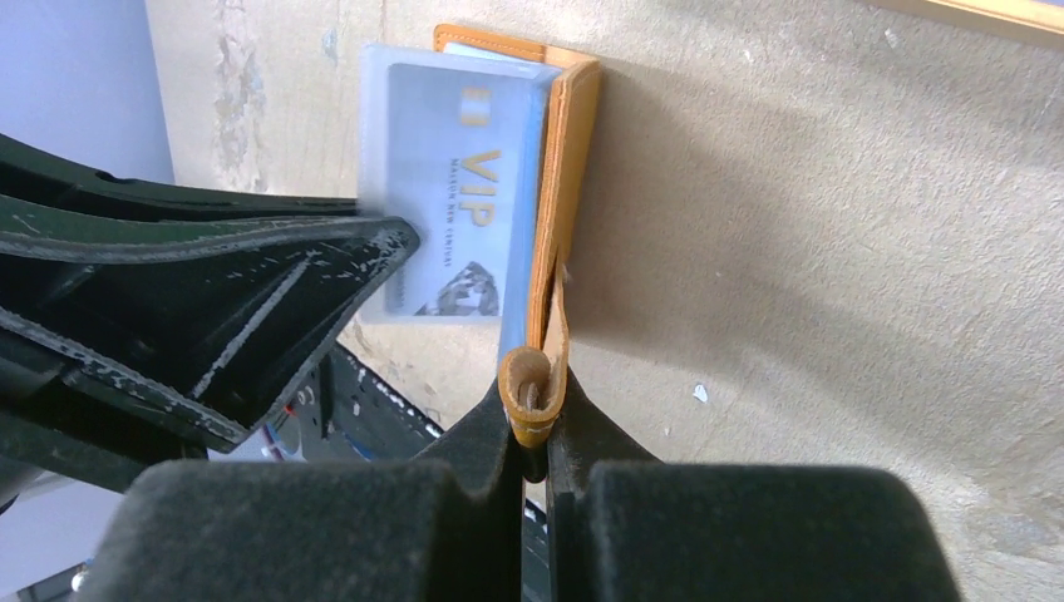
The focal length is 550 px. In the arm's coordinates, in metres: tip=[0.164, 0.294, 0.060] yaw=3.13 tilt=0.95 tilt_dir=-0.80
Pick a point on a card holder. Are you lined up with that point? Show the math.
Card holder: pixel (533, 389)
Where the gripper would land if it went straight down: (645, 324)
Gap right in the image ≈ 0.024 m (measured parallel to the ground, though from here the point appears left of the landing spot)
Gap up in the image ≈ 0.009 m (measured parallel to the ground, though from here the point appears below the landing spot)
Image right, in the arm's axes = (cos(yaw), sin(yaw)) = (cos(3.13), sin(3.13)) = (-1.000, 0.012)
Image up, in the arm's axes = (-sin(yaw), cos(yaw)) = (-0.012, -1.000)
Move = gap right · image right + gap up · image up = 0.024 · (-1.000, 0.012) + 0.009 · (-0.012, -1.000) = (-0.024, -0.009) m
Target = tip + move = (0.164, 0.294) + (-0.024, -0.009) = (0.140, 0.285) m
Distance to move = √((-0.024)² + (-0.009)²) = 0.026 m
Lined up (within 0.02 m)? 0.026 ≥ 0.02, so no
